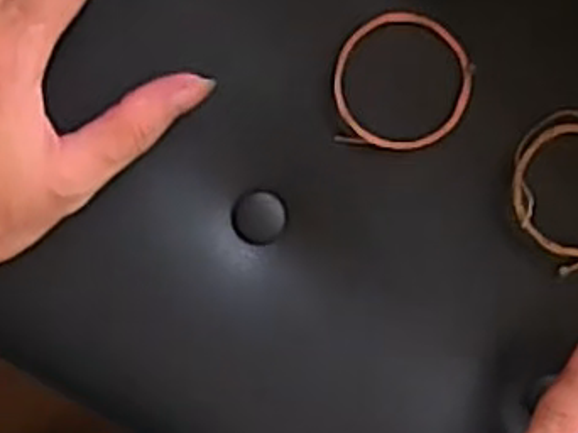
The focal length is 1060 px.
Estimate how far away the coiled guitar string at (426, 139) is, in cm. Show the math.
Edge pixels: (331, 82), (473, 82)
Actual span: about 5.6 cm
Span in the image = 473 - 331 = 142 px
Depth = focal length * actual span / span in the image = 1060 * 5.6 / 142 = 41.8 cm
